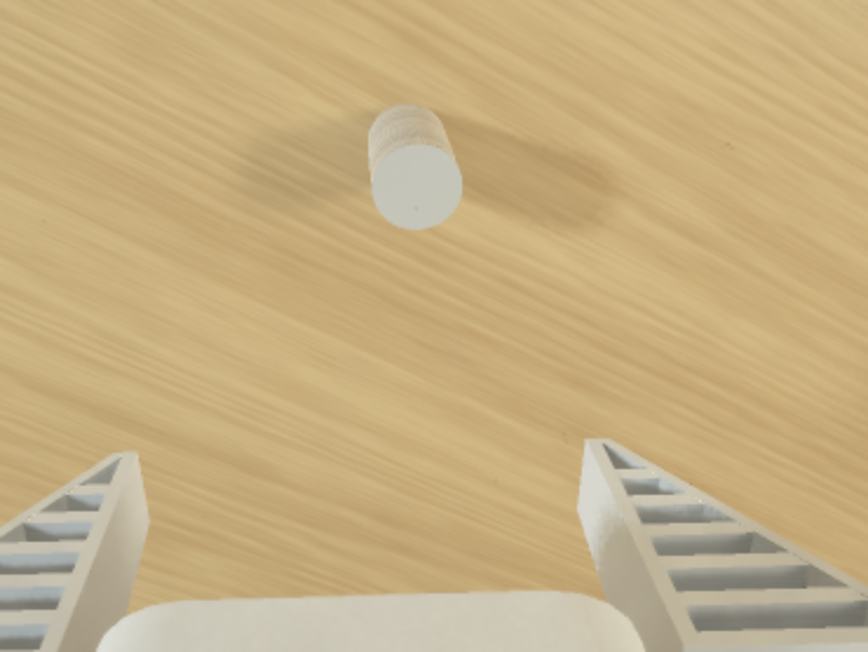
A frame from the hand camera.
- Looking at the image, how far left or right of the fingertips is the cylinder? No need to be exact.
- Right 17 millimeters.
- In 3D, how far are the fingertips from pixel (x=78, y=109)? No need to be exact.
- Roughly 181 millimeters.
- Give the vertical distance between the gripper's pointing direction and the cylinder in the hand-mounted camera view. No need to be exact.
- Up 15 millimeters.
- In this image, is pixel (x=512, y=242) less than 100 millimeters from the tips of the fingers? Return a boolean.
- False
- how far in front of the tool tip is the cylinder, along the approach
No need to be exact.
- Roughly 113 millimeters.
